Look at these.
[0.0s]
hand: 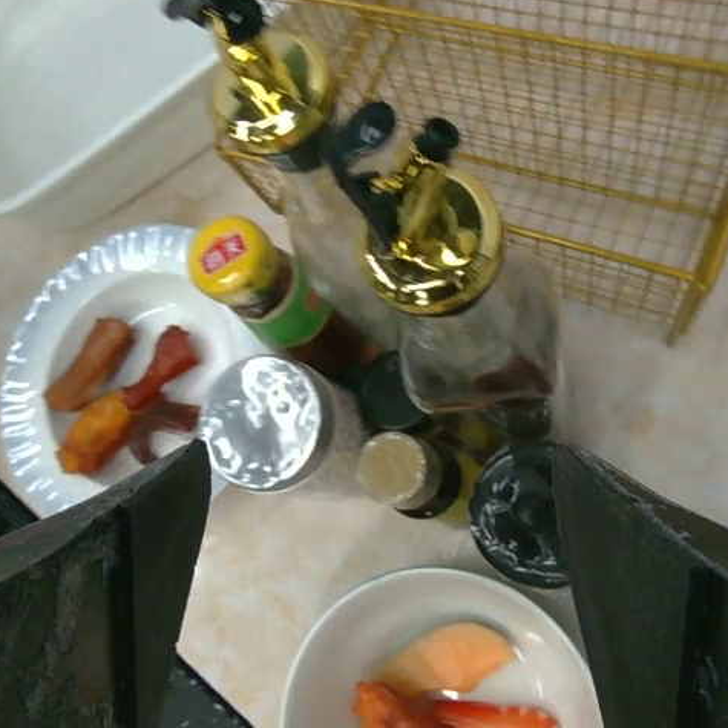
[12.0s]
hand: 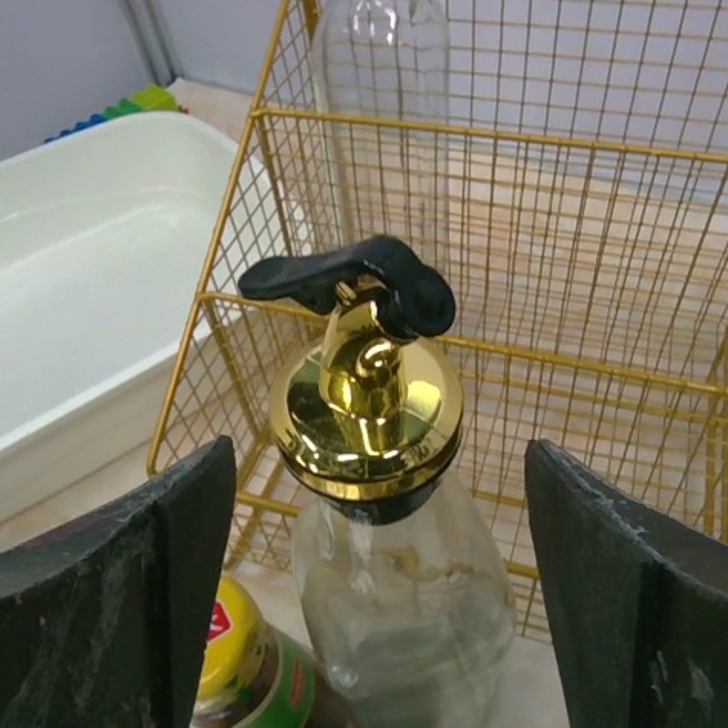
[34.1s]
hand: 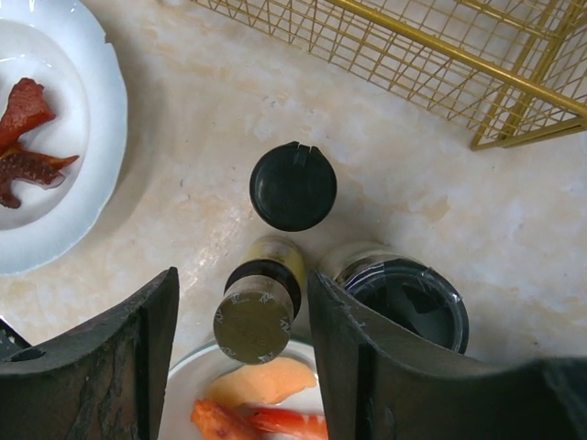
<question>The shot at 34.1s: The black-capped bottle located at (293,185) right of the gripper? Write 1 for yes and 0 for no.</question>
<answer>1</answer>
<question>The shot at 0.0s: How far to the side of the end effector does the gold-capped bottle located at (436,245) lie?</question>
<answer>0.5 inches right</answer>
